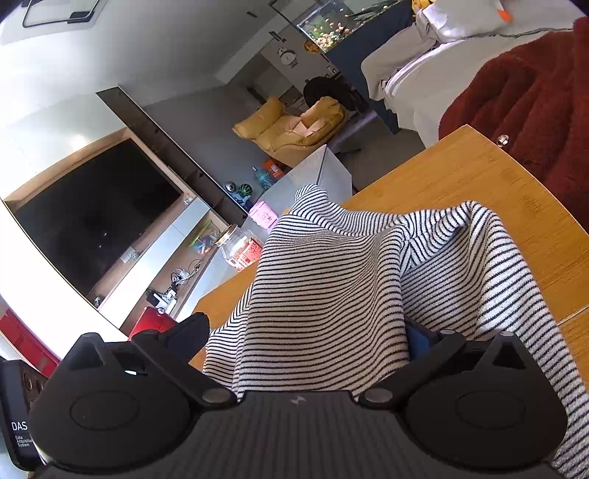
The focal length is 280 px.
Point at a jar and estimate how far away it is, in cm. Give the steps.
Position in the image: (240, 248)
Endpoints: (224, 259), (253, 234)
Apparent span = sqrt((253 - 224)^2 + (259 - 234)^2) = 38 px
Physical span ≈ 11.3 cm
Distance from the camera = focal length * physical span / apparent span = 280 * 11.3 / 38 = 83.3 cm
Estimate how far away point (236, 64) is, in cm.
473.4
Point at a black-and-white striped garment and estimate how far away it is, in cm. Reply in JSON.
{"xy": [317, 321], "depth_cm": 16.4}
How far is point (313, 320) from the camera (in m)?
0.17
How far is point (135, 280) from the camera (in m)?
1.96
